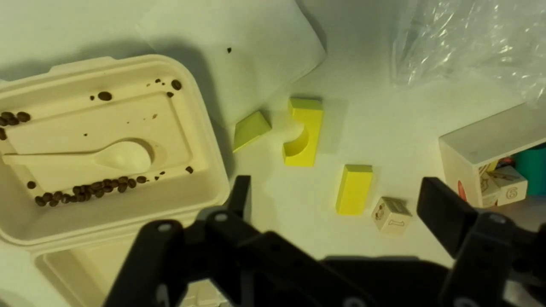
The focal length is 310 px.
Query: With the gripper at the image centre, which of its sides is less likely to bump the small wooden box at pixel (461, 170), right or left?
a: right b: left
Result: b
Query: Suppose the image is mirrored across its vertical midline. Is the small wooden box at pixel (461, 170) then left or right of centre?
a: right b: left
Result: b
